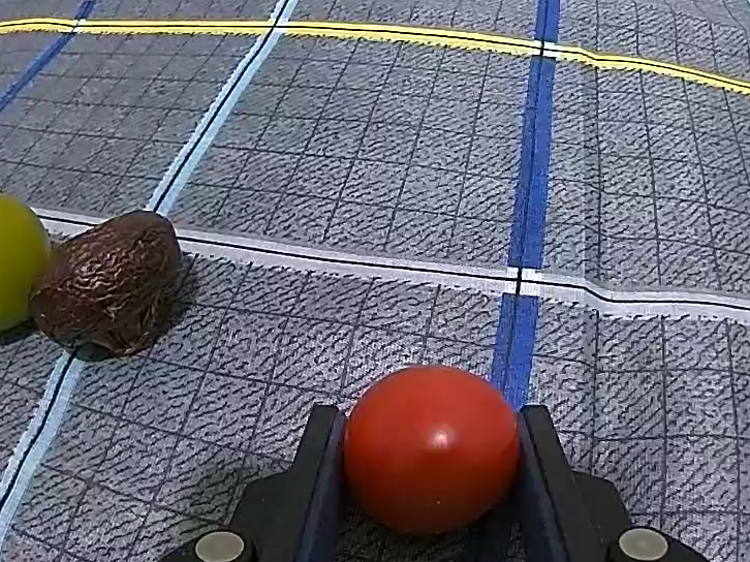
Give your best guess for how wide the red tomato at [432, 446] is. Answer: 3.0 cm.
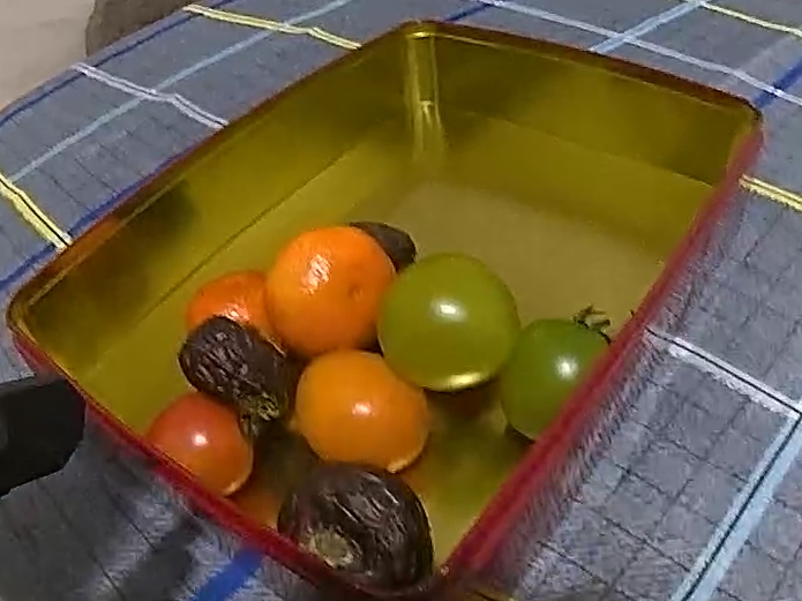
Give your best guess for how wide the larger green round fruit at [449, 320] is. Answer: 3.7 cm.
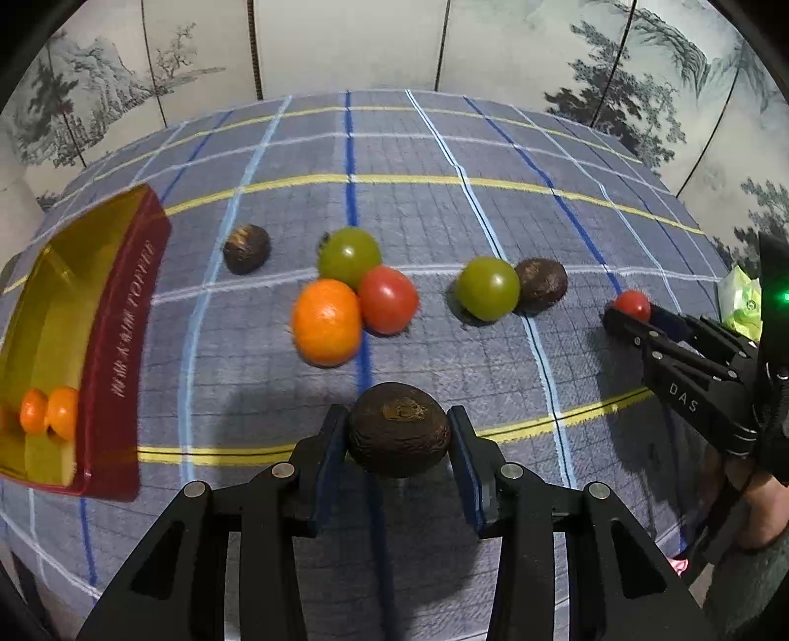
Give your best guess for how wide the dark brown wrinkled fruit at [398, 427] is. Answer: 3.7 cm.
